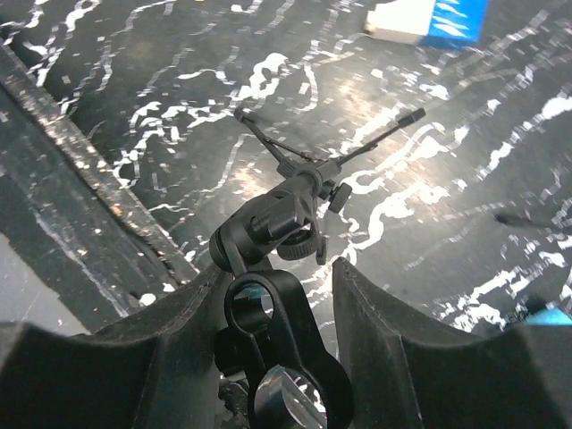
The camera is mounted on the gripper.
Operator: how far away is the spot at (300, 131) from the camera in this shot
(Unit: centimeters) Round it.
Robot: 32
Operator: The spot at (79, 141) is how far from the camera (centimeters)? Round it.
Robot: 36
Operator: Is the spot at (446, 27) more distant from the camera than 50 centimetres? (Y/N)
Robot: N.
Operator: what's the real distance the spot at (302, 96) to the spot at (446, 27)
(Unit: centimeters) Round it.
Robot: 12
